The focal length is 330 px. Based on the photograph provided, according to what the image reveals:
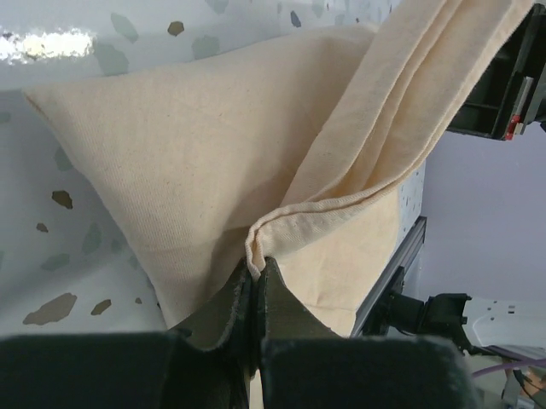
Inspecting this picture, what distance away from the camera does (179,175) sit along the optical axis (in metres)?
0.111

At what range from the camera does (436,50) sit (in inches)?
5.86

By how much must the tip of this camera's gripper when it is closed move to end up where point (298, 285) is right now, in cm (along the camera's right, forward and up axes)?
(2.0, 5.5, -2.4)

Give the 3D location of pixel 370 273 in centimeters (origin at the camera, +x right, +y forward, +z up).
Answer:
(7.1, 25.7, -5.1)

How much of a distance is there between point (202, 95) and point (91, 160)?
48 millimetres

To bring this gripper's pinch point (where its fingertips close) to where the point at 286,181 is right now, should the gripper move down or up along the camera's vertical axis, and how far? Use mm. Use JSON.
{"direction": "up", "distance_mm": 36}

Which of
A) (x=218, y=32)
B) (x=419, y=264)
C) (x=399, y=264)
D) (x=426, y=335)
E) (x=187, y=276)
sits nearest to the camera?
(x=187, y=276)

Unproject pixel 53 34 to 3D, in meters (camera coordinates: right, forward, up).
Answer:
(-0.088, 0.129, 0.068)

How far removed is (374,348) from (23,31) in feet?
0.515

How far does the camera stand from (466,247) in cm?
79.3

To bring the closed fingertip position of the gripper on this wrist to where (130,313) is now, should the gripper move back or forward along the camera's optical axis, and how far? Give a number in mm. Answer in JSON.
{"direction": "forward", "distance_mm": 32}

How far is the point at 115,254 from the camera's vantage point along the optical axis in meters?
0.167

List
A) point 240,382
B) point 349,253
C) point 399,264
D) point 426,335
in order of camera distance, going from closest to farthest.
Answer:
point 240,382 < point 349,253 < point 426,335 < point 399,264

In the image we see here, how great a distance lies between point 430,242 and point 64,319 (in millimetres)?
842

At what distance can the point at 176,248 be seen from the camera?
0.111 meters

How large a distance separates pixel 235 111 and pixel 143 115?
3.9 cm

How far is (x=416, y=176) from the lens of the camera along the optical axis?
0.682m

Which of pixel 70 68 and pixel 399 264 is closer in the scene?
pixel 70 68

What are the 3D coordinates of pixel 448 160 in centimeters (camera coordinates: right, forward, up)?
(37.7, 73.4, 10.4)

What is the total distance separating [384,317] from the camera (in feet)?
2.009

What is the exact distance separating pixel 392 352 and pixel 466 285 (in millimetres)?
941

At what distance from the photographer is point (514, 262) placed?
74.5 centimetres

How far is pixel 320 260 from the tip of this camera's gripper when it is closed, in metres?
0.081

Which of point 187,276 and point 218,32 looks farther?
point 218,32

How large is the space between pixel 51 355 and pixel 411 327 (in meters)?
0.639

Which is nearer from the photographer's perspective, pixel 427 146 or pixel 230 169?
pixel 230 169

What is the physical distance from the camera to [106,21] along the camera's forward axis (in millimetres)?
143
